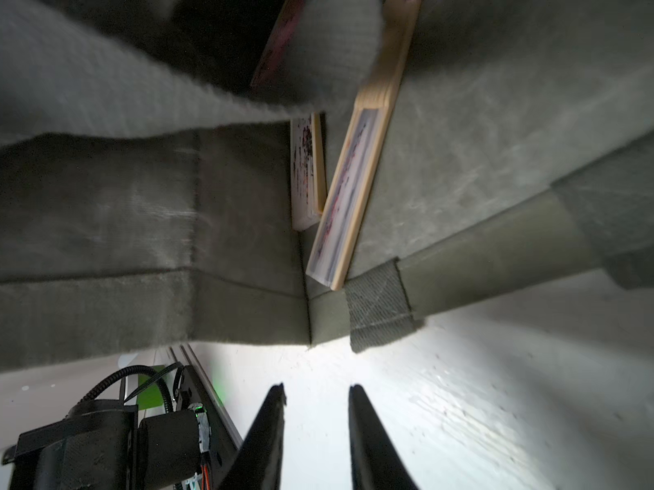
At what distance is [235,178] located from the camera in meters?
0.166

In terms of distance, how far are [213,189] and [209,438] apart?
26.9 centimetres

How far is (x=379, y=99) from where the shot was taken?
0.156m

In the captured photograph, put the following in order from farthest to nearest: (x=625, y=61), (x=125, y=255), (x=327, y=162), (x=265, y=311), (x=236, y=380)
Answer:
(x=236, y=380), (x=327, y=162), (x=265, y=311), (x=125, y=255), (x=625, y=61)

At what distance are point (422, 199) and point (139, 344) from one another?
137 millimetres

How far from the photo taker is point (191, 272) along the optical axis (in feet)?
0.398

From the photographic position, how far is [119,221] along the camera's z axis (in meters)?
0.115

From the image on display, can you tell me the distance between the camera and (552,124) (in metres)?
0.101

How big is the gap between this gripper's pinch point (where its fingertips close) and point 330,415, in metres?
0.103

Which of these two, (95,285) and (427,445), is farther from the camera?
(427,445)

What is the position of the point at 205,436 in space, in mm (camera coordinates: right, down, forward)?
(-129, 189, 287)

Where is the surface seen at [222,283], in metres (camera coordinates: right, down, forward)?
(-0.051, 0.018, 0.133)

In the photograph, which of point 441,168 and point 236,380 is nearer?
point 441,168

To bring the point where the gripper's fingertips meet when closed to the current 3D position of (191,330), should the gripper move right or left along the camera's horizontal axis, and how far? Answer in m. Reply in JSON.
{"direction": "left", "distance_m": 0.053}

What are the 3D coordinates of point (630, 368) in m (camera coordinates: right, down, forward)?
(0.094, 0.036, 0.091)

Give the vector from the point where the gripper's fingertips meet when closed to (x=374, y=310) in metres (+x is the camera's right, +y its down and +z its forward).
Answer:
(0.030, -0.016, 0.061)

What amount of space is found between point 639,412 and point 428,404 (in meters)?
0.070

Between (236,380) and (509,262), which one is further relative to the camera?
(236,380)

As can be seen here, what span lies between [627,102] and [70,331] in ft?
0.644

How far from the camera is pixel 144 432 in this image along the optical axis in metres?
0.265

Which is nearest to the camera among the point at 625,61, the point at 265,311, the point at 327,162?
the point at 625,61

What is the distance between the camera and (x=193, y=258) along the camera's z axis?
0.408ft

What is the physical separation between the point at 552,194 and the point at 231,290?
0.453 ft

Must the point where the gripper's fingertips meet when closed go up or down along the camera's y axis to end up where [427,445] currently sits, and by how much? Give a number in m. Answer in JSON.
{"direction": "down", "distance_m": 0.039}

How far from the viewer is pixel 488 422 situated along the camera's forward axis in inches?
4.62

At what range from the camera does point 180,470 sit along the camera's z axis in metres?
0.269

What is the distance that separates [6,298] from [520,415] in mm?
190
